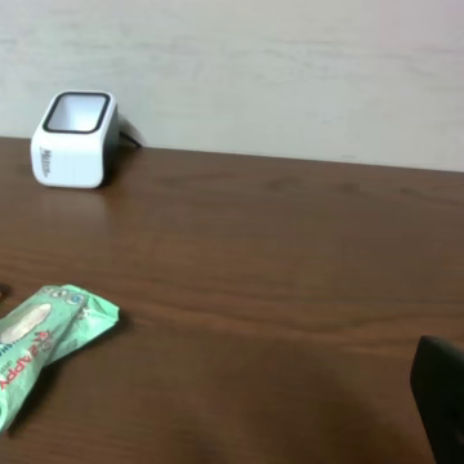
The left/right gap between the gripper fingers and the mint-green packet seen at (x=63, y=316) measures 90mm left.
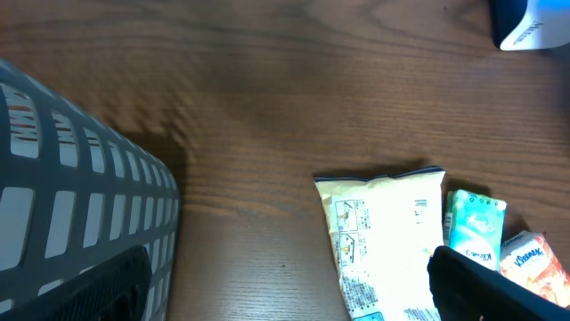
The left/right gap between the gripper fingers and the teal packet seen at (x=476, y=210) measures 195mm right.
